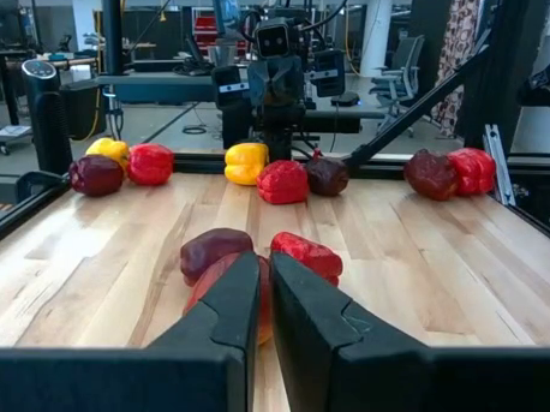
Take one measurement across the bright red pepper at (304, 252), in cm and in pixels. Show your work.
Real span ≈ 7.4 cm
Endpoints: (275, 236), (342, 272)
Span in pixels = √((342 − 275)² + (272 − 236)²) = 76 px
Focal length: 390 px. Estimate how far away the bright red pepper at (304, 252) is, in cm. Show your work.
Distance = focal length × real span / span in pixels = 390 × 7.4 / 76 = 38.0 cm
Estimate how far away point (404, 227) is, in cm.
54.4
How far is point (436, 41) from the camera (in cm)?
414.2
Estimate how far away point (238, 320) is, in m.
0.067
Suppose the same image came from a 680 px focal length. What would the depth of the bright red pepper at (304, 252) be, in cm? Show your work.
Distance = focal length × real span / span in pixels = 680 × 7.4 / 76 = 66.2 cm
